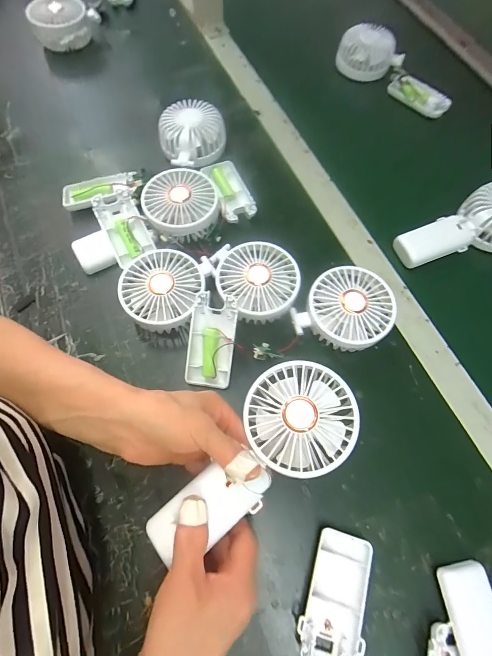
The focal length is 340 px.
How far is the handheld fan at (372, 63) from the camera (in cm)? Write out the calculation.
Endpoints: (338, 44), (451, 100)
Physical span ≈ 20.3 cm
Apparent span = √((451 - 338)² + (100 - 44)²) = 126 px
Distance = focal length · physical span / apparent span = 340 · 20.3 / 126 = 54.8 cm
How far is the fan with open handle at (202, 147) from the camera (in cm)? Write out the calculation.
Endpoints: (184, 99), (231, 223)
Physical span ≈ 16.9 cm
Apparent span = √((231 - 184)² + (223 - 99)²) = 133 px
Distance = focal length · physical span / apparent span = 340 · 16.9 / 133 = 43.2 cm
